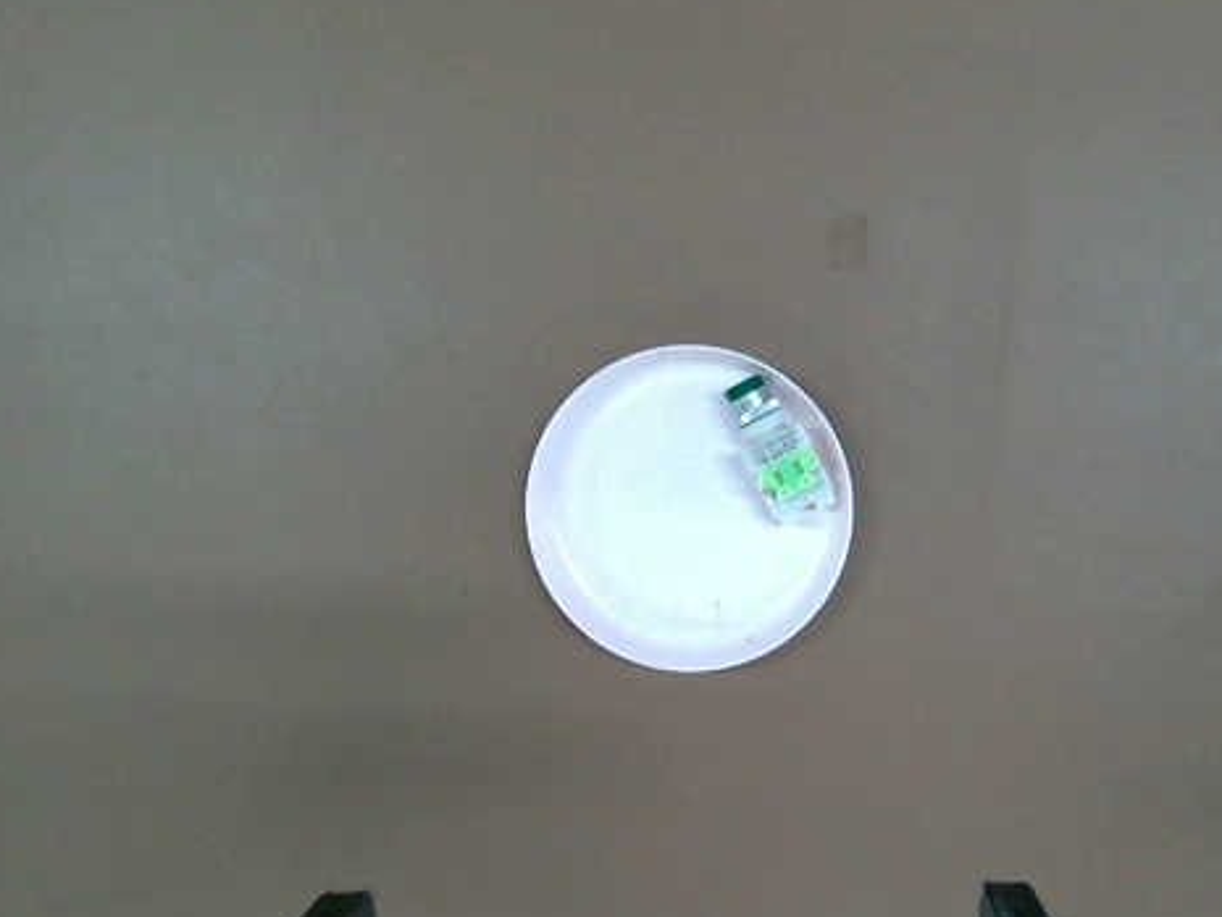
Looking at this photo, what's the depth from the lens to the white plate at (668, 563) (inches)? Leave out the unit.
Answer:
23.2
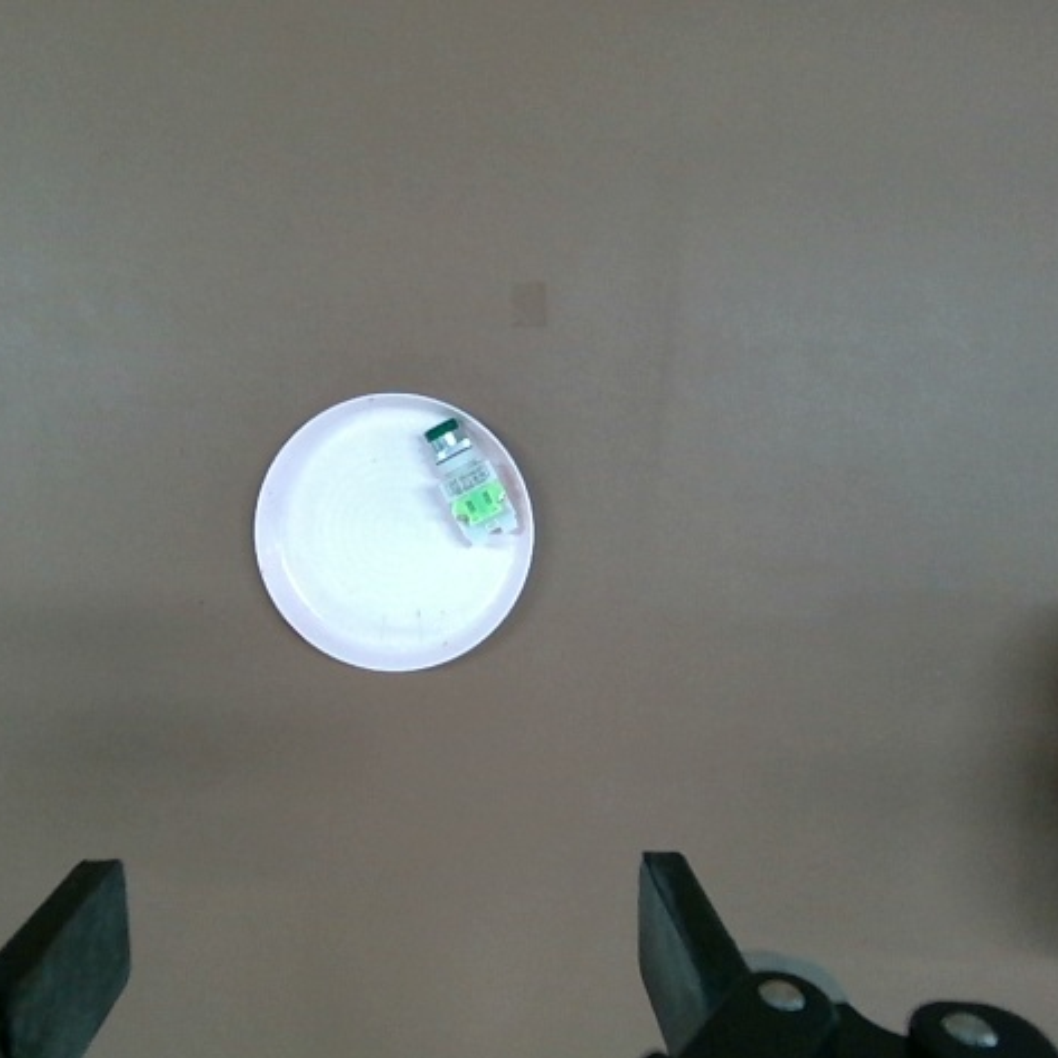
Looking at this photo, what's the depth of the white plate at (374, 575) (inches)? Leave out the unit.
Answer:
23.2
